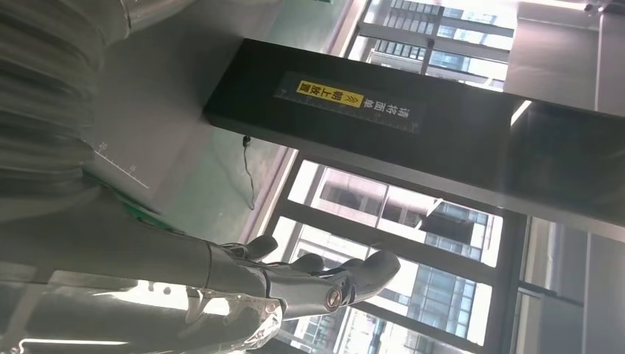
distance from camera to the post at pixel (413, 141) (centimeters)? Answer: 40.1 centimeters
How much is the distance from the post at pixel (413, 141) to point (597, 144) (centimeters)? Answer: 21.4 centimeters
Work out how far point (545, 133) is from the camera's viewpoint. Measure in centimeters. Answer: 38.7 centimeters
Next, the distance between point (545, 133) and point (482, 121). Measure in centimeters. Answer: 7.4 centimeters
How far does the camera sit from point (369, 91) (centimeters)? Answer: 43.6 centimeters
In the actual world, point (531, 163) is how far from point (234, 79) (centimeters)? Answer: 40.8 centimeters
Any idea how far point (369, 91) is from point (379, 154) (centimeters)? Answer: 9.9 centimeters
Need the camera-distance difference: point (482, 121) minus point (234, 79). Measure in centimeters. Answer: -6.7 centimeters
